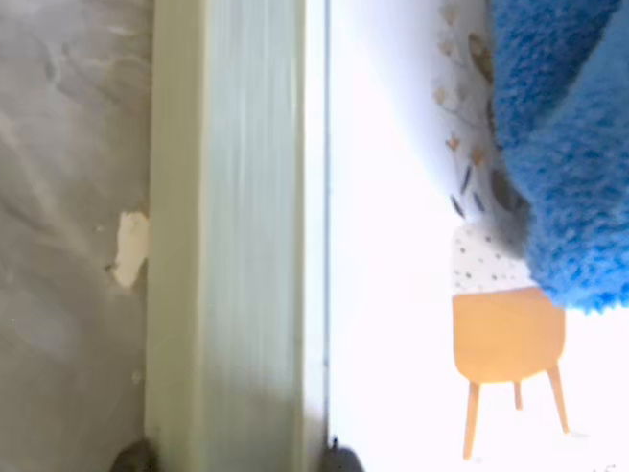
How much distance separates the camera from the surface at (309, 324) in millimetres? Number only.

97

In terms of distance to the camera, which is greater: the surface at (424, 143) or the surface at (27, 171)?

surface at (424, 143)

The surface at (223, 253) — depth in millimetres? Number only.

89

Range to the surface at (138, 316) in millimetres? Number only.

99

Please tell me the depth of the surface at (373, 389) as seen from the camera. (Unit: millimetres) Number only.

116

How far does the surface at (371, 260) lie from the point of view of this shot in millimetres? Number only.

115

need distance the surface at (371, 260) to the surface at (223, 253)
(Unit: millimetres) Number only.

34

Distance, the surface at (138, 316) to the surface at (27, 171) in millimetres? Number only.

27

